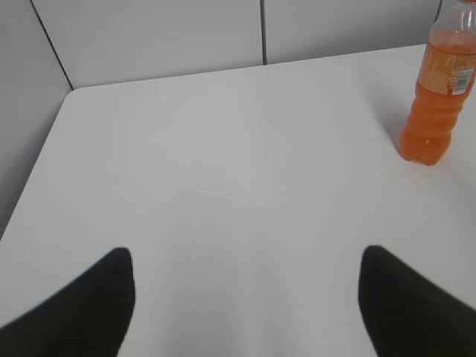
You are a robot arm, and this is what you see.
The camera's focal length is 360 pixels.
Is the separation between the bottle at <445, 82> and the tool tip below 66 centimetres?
yes
